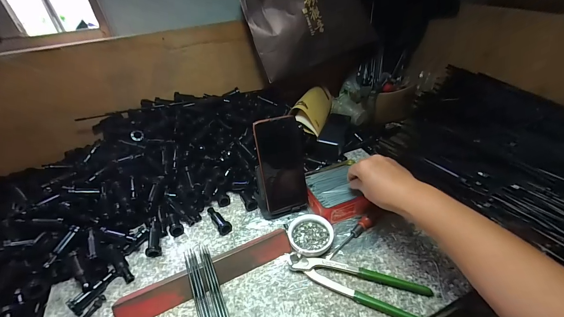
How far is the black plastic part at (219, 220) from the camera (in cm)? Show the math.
Edge pixels: (211, 207), (227, 234)
Actual span across the view ≈ 5.8 cm
Apparent span = √((227 - 211)² + (234 - 207)²) = 31 px
Focal length ≈ 260 px
Distance from the camera = focal length × actual span / apparent span = 260 × 5.8 / 31 = 48.6 cm
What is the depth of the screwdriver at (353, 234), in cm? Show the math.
Edge pixels: (326, 257), (373, 219)
Actual span across the view ≈ 10.0 cm
Apparent span = √((373 - 326)² + (257 - 219)²) = 60 px
Distance from the camera = focal length × actual span / apparent span = 260 × 10.0 / 60 = 43.3 cm
